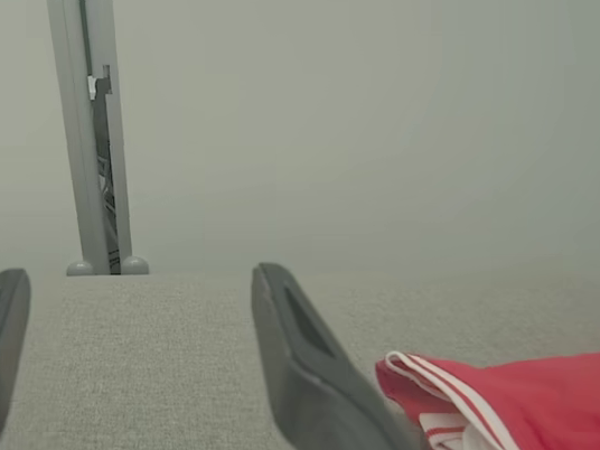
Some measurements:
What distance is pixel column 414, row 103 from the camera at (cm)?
Roughly 71.1 cm
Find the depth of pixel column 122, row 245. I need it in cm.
Roughly 71.9 cm
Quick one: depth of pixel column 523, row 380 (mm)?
Roughly 266 mm
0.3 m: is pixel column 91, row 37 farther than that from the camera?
Yes
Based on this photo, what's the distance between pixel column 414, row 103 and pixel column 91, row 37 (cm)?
Roughly 38.7 cm
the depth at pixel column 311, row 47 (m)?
Roughly 0.663 m
